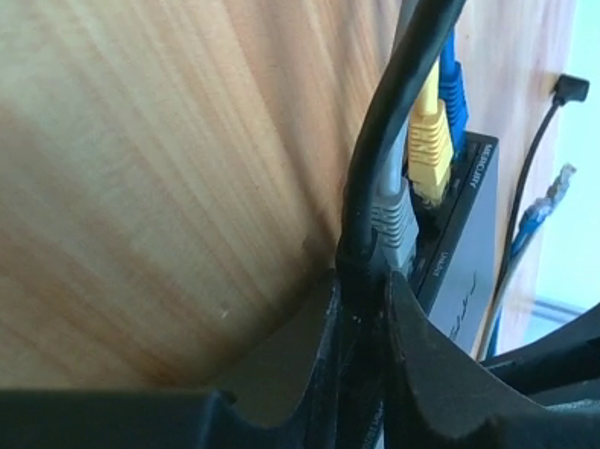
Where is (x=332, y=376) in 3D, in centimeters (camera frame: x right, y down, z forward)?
(0.7, 2.9, 11.5)

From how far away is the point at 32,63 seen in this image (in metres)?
0.067

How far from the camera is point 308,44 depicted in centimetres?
11.6

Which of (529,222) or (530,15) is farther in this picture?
(529,222)

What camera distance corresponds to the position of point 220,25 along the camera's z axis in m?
0.092

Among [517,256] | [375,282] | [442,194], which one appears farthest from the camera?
[517,256]

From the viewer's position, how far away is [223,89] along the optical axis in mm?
97

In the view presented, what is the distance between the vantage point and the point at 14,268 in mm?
72

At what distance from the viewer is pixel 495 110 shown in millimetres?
294

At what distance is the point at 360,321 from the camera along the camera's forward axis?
0.493 ft

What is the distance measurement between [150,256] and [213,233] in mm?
15

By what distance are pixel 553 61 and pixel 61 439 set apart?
0.481 meters

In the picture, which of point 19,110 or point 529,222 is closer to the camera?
point 19,110

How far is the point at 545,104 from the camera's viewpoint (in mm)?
468

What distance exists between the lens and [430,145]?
0.501 feet

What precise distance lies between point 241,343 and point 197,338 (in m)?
0.016

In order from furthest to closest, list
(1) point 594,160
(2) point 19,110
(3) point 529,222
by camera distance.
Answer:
(1) point 594,160 → (3) point 529,222 → (2) point 19,110

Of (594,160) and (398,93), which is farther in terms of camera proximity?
(594,160)

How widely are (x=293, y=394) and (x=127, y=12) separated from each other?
53 millimetres

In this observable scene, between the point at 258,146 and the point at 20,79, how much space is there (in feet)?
0.161

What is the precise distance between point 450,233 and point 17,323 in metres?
0.120

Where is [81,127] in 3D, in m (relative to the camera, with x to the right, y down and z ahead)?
(-0.026, -0.012, 0.075)

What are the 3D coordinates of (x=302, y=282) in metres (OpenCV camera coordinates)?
(0.001, 0.014, 0.141)
